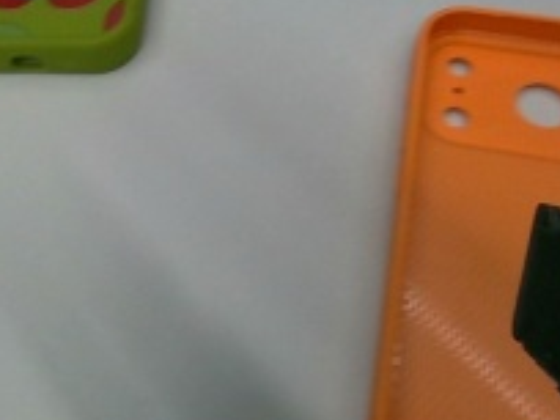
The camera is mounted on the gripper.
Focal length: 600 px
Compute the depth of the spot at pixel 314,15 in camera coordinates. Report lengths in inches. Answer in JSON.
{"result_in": 8.4}

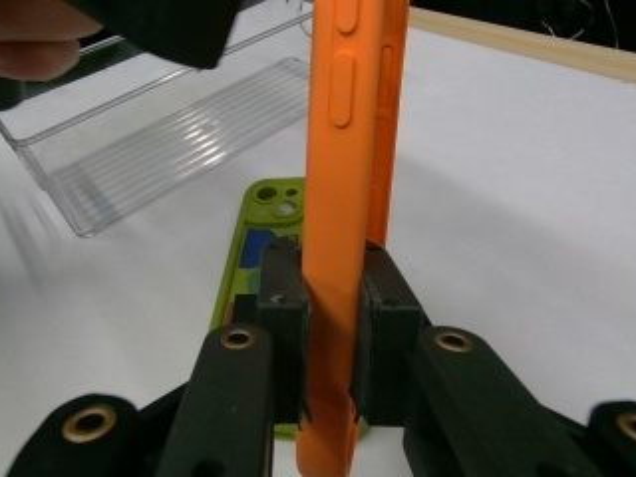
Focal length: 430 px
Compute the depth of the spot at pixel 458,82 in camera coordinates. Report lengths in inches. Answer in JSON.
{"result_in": 13.9}

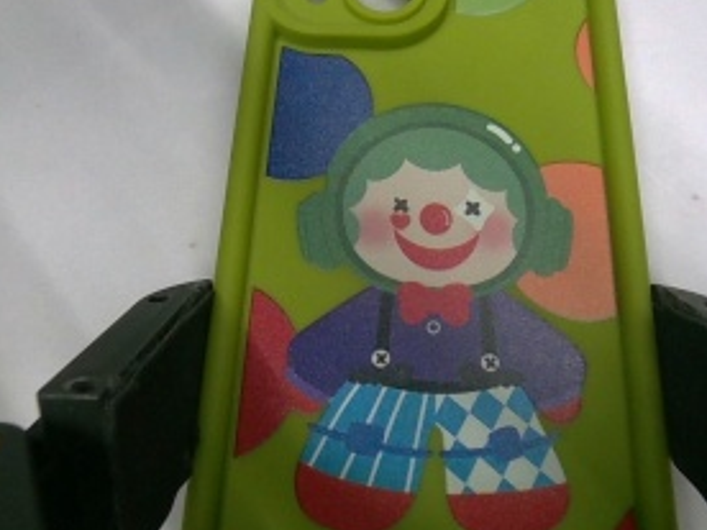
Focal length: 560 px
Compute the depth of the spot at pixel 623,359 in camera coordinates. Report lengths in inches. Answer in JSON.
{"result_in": 3.2}

